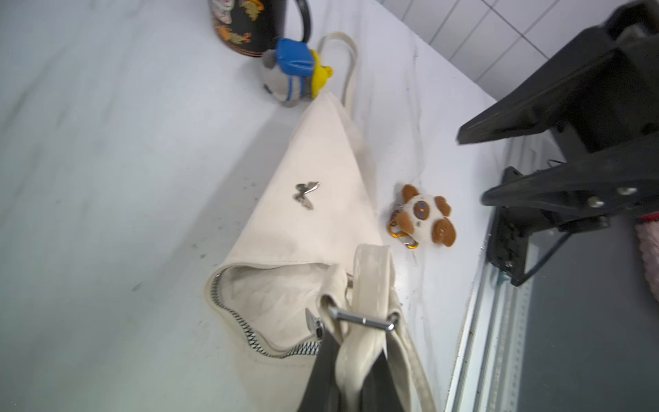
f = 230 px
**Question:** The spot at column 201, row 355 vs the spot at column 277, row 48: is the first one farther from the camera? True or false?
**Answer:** false

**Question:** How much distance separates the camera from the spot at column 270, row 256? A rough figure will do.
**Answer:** about 19 centimeters

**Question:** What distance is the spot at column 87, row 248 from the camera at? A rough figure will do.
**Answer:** about 21 centimeters

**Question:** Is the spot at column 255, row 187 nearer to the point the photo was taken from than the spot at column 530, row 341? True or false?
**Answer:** true

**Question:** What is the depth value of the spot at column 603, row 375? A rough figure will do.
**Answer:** about 38 centimeters

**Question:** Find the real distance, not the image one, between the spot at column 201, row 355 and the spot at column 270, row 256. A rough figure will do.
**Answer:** about 13 centimeters

